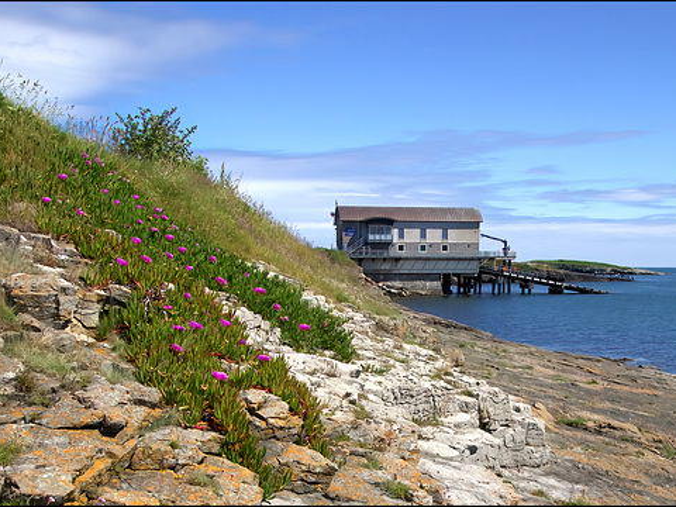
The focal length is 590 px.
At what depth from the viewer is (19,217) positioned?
8342mm

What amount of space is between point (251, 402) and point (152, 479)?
5.65ft

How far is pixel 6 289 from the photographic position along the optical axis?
21.9 feet

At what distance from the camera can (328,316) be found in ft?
37.7

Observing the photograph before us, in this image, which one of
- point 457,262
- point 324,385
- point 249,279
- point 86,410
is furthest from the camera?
point 457,262

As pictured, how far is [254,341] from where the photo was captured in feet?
29.0

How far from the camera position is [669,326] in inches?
1894

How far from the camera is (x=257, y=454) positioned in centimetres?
546

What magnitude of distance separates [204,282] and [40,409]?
4.68 meters

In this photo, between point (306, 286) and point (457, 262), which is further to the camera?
point (457, 262)

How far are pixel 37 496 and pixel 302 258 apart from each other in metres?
15.0

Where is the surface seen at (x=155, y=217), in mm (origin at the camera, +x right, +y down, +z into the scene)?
(-3506, -690, 11139)

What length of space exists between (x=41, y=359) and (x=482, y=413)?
678 centimetres

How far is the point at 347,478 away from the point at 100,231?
5544mm

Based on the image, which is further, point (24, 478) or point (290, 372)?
point (290, 372)

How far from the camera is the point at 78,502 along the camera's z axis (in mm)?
4187

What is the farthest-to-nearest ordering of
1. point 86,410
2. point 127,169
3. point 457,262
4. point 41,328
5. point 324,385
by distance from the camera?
point 457,262, point 127,169, point 324,385, point 41,328, point 86,410

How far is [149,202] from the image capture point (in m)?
12.1

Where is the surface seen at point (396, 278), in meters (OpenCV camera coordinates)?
(6.87, 2.92, 70.02)

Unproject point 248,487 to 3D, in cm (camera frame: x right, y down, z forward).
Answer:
(-76, 198, 494)

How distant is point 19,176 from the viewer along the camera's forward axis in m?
9.21

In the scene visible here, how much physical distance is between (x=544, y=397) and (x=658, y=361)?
18883 mm
